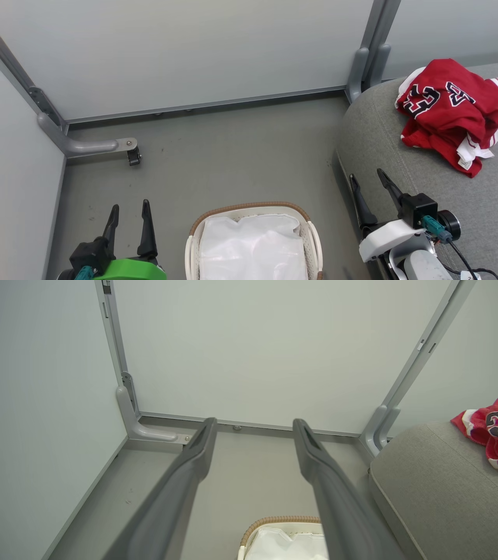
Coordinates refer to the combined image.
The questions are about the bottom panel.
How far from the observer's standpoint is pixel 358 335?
2.015 feet

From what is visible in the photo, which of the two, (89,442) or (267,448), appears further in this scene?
(267,448)

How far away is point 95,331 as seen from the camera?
430 mm

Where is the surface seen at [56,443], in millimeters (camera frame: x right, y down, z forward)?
(-389, 32, 357)

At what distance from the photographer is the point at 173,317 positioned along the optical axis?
565mm

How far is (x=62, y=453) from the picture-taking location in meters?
0.373

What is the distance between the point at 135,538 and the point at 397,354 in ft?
2.868

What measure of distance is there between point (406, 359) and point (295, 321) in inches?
17.63

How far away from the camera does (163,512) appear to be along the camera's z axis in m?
0.064

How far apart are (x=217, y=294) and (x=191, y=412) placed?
42.9cm

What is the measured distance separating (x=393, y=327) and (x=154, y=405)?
2.955 ft

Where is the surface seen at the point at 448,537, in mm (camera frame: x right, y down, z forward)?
(431, 240, 378)

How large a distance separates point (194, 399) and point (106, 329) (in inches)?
13.44

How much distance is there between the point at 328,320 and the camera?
0.586 metres

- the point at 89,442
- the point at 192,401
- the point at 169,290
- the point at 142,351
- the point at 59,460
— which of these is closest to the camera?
the point at 59,460

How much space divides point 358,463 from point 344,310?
616 mm

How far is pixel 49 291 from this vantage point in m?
0.296

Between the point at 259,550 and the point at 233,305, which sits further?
the point at 233,305

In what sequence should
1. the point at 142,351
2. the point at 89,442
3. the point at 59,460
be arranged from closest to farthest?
the point at 59,460
the point at 89,442
the point at 142,351

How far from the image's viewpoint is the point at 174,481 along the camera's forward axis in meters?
0.075

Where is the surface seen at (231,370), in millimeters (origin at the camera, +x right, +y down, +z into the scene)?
(-64, -205, 671)

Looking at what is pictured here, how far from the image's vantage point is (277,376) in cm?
68.9

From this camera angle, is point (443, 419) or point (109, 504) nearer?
point (109, 504)
